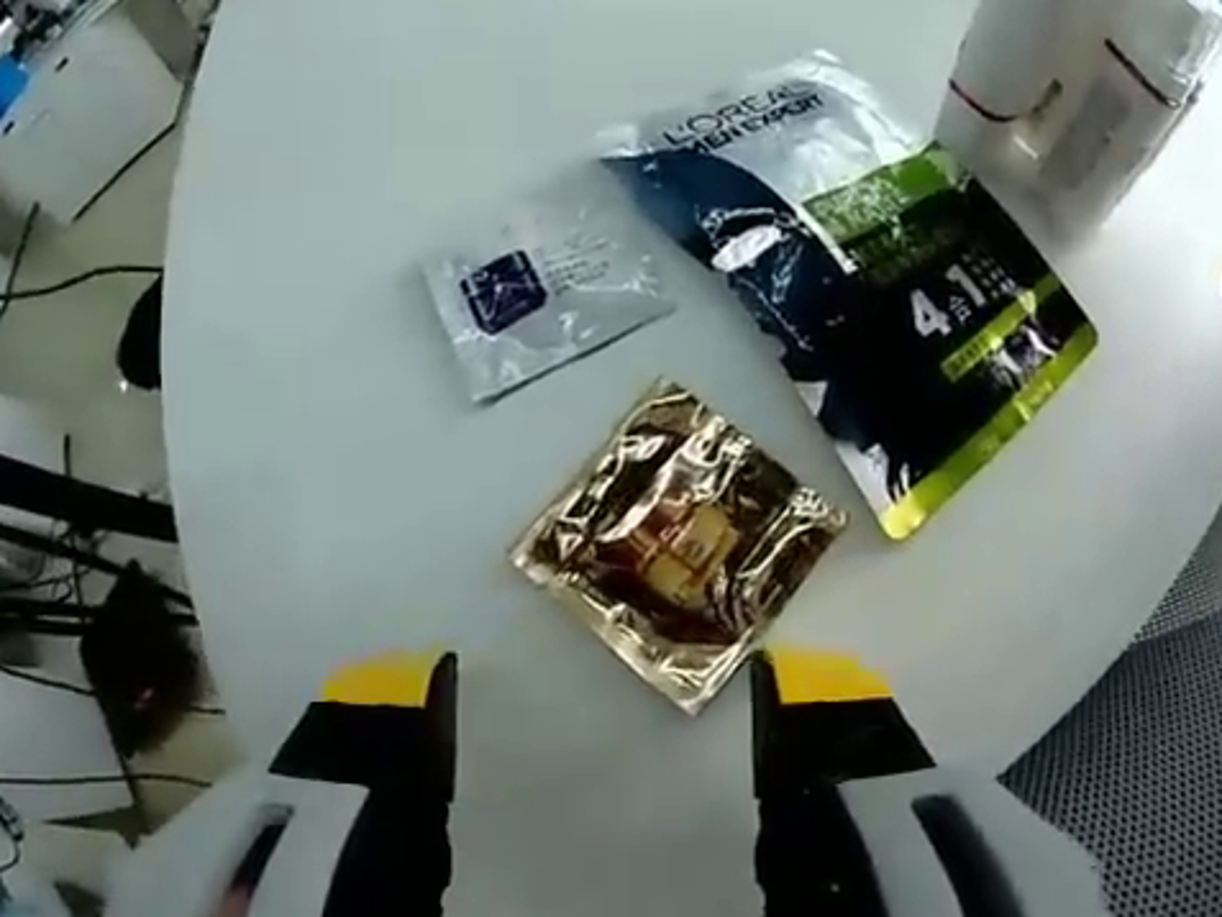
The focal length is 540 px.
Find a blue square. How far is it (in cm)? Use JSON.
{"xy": [503, 290], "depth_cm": 16.2}
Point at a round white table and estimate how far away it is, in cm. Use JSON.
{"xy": [416, 67], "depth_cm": 21.4}
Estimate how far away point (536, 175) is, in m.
0.18
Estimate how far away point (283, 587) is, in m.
0.14
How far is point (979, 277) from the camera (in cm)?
14.0
